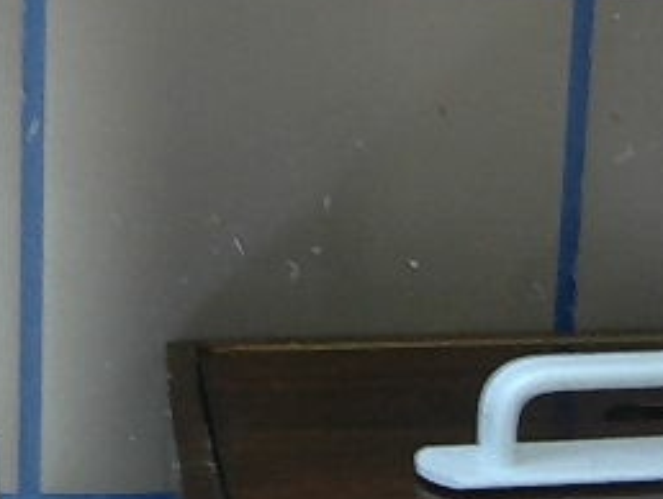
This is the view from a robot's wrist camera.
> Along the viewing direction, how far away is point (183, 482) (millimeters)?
Maybe 370 millimeters.
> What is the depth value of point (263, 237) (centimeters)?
Depth: 52.1 centimeters.
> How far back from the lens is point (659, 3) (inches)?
Depth: 20.9 inches.
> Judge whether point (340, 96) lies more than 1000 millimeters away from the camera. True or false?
false
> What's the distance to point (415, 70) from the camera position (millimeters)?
Roughly 519 millimeters from the viewpoint.
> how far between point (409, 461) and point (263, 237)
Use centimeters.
It's about 15.5 centimeters.
